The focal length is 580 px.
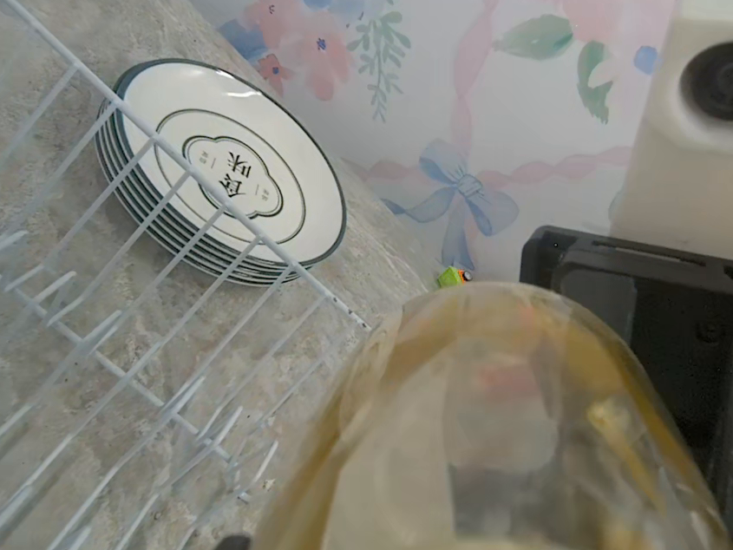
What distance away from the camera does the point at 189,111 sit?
51.8cm

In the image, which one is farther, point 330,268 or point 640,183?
point 330,268

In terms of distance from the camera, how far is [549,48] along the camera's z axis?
0.618 meters

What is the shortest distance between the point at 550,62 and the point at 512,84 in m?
0.050

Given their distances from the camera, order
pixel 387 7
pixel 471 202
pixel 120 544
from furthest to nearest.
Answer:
pixel 471 202 > pixel 387 7 > pixel 120 544

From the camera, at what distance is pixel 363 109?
72.6cm

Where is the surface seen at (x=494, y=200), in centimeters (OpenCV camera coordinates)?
(16.6, -8.8, 72.8)

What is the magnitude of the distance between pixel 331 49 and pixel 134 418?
468 millimetres

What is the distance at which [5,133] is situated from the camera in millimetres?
437

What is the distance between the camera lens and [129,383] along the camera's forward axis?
37.7 centimetres

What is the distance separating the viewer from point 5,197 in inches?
16.23

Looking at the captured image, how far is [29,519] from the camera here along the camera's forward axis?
1.078ft

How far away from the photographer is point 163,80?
499mm

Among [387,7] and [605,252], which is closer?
[605,252]

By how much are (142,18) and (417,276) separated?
1.212 feet

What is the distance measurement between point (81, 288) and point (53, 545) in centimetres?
14.4

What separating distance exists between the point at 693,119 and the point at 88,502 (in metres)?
0.341

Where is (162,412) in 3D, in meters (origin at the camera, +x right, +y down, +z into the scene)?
(-0.120, 0.078, 0.396)

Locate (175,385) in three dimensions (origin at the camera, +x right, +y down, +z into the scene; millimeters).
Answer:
(-119, 66, 415)

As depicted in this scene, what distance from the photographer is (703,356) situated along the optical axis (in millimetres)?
144

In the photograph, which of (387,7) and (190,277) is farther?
(387,7)

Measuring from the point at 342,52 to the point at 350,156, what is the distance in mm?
123

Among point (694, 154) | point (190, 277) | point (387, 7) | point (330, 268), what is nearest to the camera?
point (694, 154)
